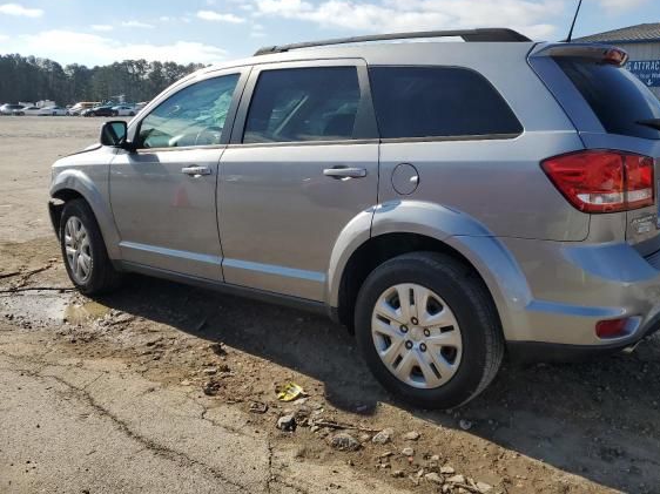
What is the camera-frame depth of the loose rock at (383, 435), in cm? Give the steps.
Edge pixels: (372, 442), (393, 431)
True span parallel to the image plane ≈ 11.3 cm
Span in pixels = √((393 − 372)² + (442 − 431)²) = 24 px
Focal length ≈ 620 px
Distance = focal length × true span ÷ span in pixels = 620 × 11.3 ÷ 24 = 291.9 cm
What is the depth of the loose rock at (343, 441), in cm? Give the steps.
Edge pixels: (330, 440), (361, 444)
True span parallel to the image plane ≈ 14.8 cm
Span in pixels = √((361 − 330)² + (444 − 440)²) = 31 px
Distance = focal length × true span ÷ span in pixels = 620 × 14.8 ÷ 31 = 296.0 cm
